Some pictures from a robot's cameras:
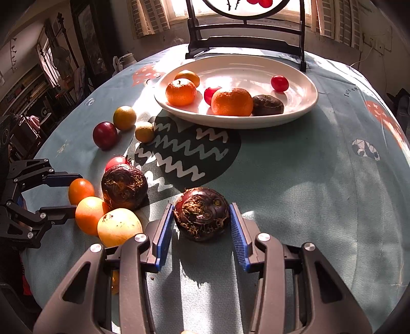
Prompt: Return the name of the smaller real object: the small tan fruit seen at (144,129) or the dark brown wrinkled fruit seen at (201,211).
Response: the small tan fruit

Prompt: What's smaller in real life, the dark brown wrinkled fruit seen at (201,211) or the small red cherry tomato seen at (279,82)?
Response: the small red cherry tomato

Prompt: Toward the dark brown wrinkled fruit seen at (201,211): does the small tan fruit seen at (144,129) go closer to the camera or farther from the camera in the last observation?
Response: closer

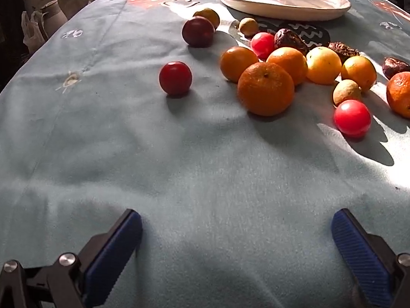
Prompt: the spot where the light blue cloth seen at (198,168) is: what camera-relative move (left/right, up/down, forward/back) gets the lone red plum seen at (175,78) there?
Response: 27 millimeters right, 72 millimeters down and 39 millimeters back

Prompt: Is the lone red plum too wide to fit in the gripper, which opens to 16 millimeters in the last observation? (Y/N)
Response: Y

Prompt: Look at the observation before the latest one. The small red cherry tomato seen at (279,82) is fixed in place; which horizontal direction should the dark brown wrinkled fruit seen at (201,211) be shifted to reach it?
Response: right

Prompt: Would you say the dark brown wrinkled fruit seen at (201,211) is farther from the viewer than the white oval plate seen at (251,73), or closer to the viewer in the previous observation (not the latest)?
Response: closer

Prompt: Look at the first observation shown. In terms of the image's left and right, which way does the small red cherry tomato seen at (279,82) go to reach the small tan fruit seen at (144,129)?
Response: left

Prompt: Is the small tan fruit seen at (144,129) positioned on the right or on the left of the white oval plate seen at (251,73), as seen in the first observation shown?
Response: left

